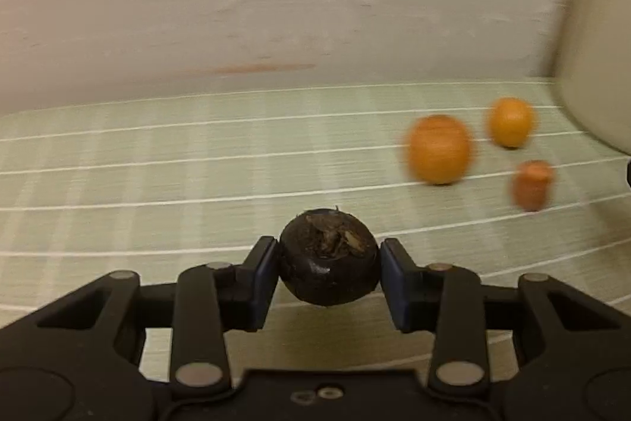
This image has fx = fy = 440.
Suppose we store range-from-camera for the orange fruit at pixel <439, 140> and the dark round fruit at pixel <327, 250>. Which gets the minimum of the two ranges, the orange fruit at pixel <439, 140> or the dark round fruit at pixel <327, 250>?
A) the dark round fruit B) the orange fruit
A) the dark round fruit
When painting this scene from back to front, would the dark round fruit at pixel <327, 250> be painted after the orange fruit at pixel <439, 140>?
A) yes B) no
A) yes
In pixel coordinates with the origin at the top-left and y increasing downward, which has the larger y value: the dark round fruit at pixel <327, 250> or the orange fruit at pixel <439, 140>?
A) the orange fruit B) the dark round fruit
B) the dark round fruit
Sweeping your eyes across from the right edge, would the orange fruit at pixel <439, 140> be seen before or after the midpoint?
A) after B) before
B) before
